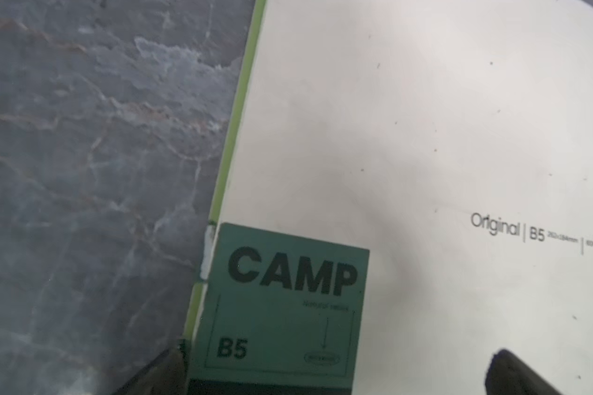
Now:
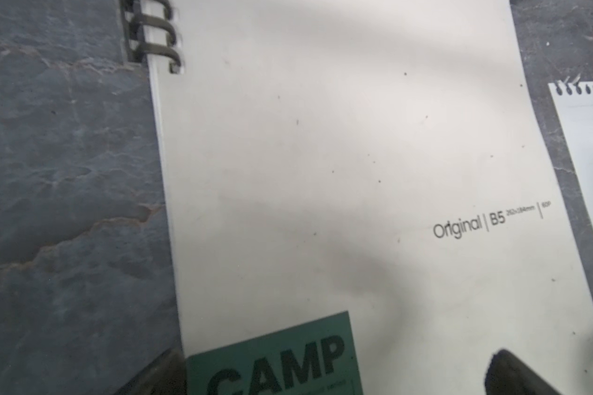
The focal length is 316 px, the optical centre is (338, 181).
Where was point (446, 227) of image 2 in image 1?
moved
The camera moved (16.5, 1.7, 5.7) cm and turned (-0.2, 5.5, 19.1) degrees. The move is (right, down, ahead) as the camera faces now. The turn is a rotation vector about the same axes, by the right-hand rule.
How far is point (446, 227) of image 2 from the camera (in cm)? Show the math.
Match in image 1: it moved, so can't triangulate
Depth ≈ 14.1 cm
